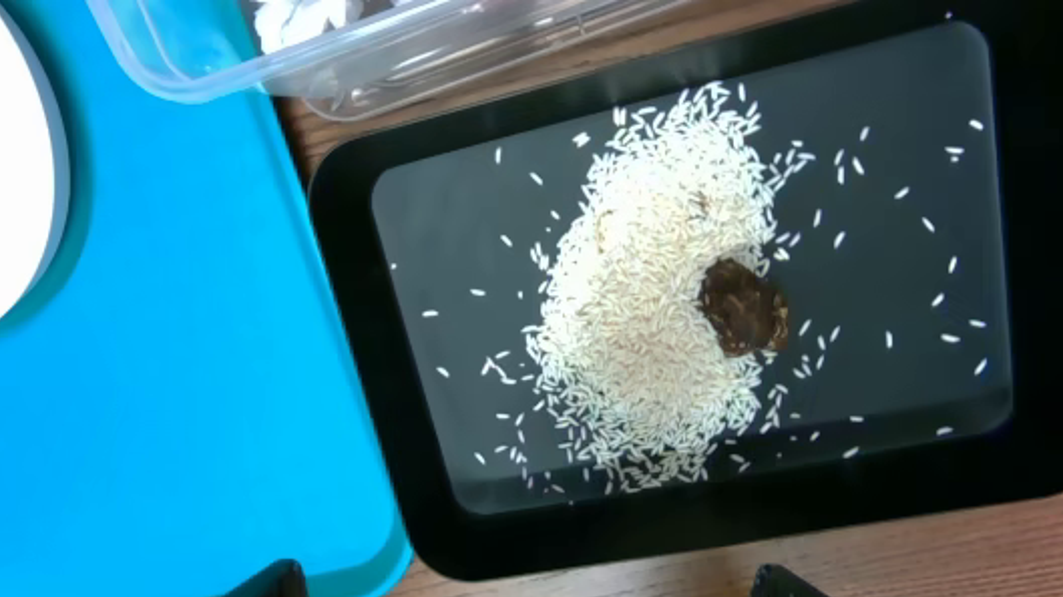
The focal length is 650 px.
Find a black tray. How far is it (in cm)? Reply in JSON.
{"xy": [1027, 413], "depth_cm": 26.6}
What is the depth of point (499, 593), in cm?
32.7
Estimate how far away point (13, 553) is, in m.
0.354
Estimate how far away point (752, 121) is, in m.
0.255
